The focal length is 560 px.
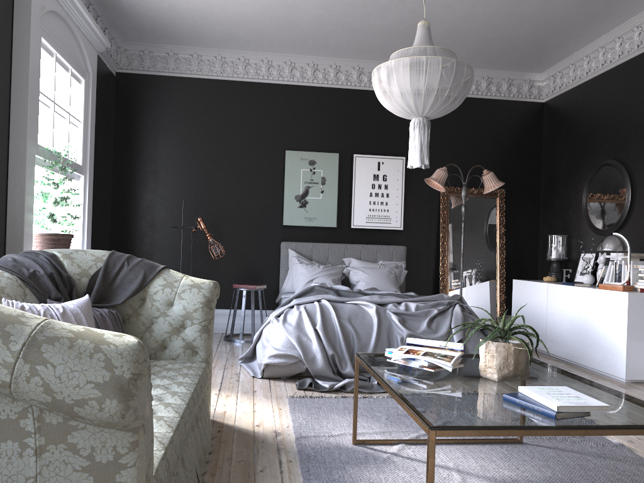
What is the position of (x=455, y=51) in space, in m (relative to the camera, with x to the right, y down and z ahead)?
(1.78, -2.68, 7.45)

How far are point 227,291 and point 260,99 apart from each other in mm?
2728

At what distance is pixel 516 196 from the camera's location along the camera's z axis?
8300mm

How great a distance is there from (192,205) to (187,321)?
4.28 metres

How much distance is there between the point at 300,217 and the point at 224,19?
273cm

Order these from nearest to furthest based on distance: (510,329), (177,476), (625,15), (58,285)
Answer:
(177,476) → (510,329) → (58,285) → (625,15)

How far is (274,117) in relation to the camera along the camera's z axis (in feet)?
25.8

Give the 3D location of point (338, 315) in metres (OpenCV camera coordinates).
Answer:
(0.16, 0.59, 5.28)

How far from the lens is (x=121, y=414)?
1.32 meters

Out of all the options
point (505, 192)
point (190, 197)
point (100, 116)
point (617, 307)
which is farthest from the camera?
point (505, 192)

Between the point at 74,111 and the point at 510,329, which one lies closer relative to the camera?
the point at 510,329

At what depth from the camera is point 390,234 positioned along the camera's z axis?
8068 mm

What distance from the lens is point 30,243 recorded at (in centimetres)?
452

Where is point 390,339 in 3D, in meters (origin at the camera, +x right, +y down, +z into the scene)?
(0.64, 0.82, 5.22)

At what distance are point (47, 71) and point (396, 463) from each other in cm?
436

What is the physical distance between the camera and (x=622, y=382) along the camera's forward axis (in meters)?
5.46

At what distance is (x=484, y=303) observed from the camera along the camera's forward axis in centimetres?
807

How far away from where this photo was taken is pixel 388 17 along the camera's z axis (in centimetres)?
646

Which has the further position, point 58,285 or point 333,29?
point 333,29

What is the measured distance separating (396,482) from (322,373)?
2.07 metres

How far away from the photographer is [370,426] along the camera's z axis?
12.4ft

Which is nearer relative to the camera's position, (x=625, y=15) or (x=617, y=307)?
(x=617, y=307)

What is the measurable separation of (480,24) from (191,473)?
596cm
